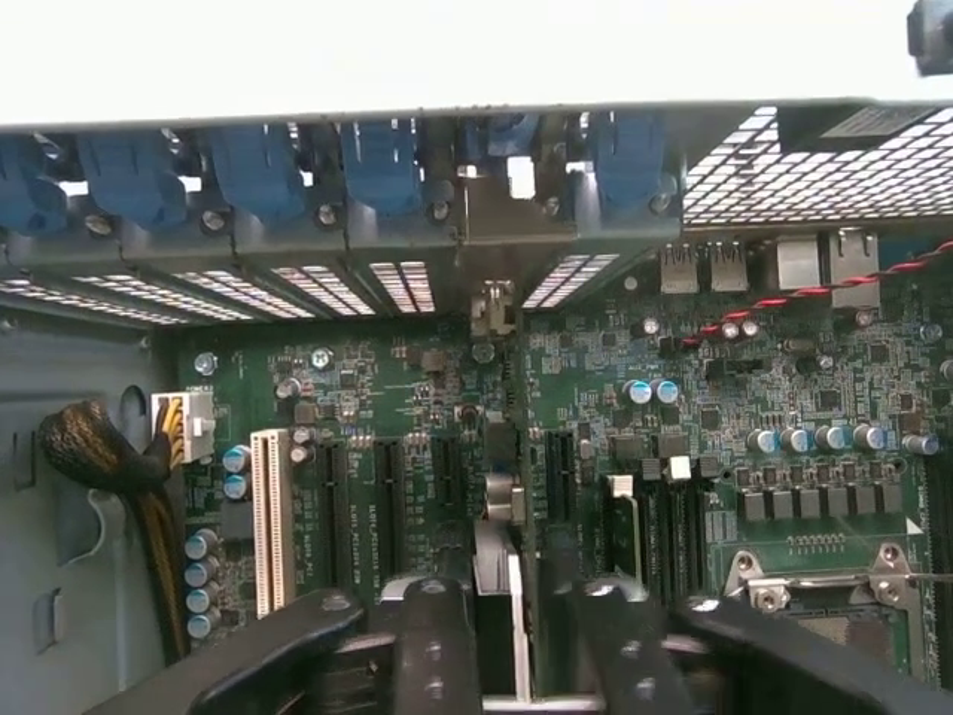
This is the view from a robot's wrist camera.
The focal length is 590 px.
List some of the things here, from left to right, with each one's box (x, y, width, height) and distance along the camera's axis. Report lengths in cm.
- black power cable: [39, 398, 152, 266]; 14.2 cm
- blue plastic latch: [77, 131, 111, 98]; 9.1 cm
- green motherboard: [179, 280, 774, 414]; 21.7 cm
- blue plastic latch: [208, 124, 99, 101]; 9.1 cm
- blue plastic latch: [341, 121, 82, 95]; 9.3 cm
- blue plastic latch: [487, 113, 52, 43]; 9.9 cm
- blue plastic latch: [588, 112, 78, 98]; 9.4 cm

